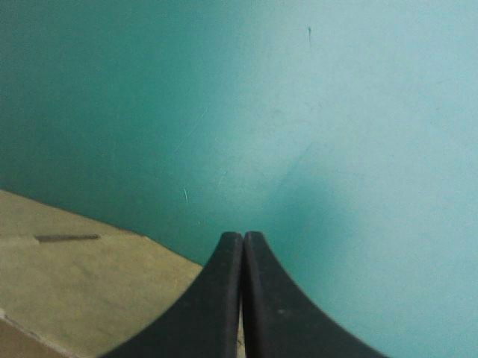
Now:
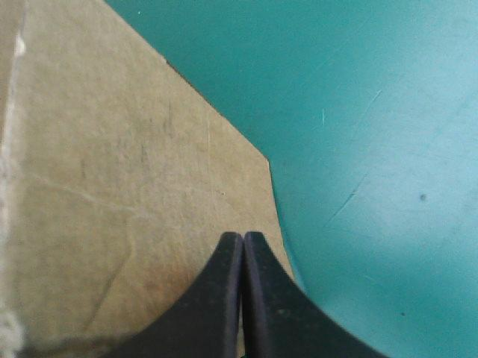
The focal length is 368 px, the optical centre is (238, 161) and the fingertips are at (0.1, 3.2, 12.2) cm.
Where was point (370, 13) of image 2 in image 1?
[208, 105]
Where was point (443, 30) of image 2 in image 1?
[264, 120]
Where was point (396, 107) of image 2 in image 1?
[240, 183]
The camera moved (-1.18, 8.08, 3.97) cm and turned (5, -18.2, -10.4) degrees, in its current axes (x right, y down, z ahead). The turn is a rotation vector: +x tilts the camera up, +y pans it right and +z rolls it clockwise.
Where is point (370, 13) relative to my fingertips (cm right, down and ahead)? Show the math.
In image 1: (208, 105)
Lens distortion: small
Without the rotation = (208, 105) rotated by (-5, 18.2, 10.4) degrees = (334, 143)
Disparity in y = 143 - 13 = 130 px
Pixels from centre = 143 - 161 = -18 px
Depth = (focal length · move down - pixels from centre · move ahead) / disparity = (368 · 8.08 - (-18) · 3.97) / 130 = (2973.44 - (-71.46)) / 130 = 3044.9 / 130 = 23.4 cm
Right of the camera = (x - centre x) · depth / focal length = (370 - 238) · 23.4 / 368 = 8.4 cm
Down from the camera = (y - centre y) · depth / focal length = (13 - 161) · 23.4 / 368 = -9.4 cm
From the fingertips = (right, down, depth) - fingertips = (8.4, -9.4, 23.4) - (0.1, 3.2, 12.2) = (8.3, -12.6, 11.2) cm
Between the fingers? no
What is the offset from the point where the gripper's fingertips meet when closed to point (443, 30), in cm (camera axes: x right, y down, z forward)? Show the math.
In image 1: (264, 120)
Lens distortion: small
Without the rotation = (264, 120) rotated by (-5, 18.2, 10.4) degrees = (392, 167)
Disparity in y = 167 - 30 = 137 px
Pixels from centre = 167 - 161 = 6 px
Depth = (focal length · move down - pixels from centre · move ahead) / disparity = (368 · 8.08 - 6 · 3.97) / 137 = (2973.44 - 23.82) / 137 = 2949.62 / 137 = 21.5 cm
Right of the camera ≈ 11.8 cm
Down from the camera ≈ -7.6 cm
From the fingertips = (right, down, depth) - fingertips = (11.8, -7.6, 21.5) - (0.1, 3.2, 12.2) = (11.7, -10.8, 9.3) cm
Between the fingers? no
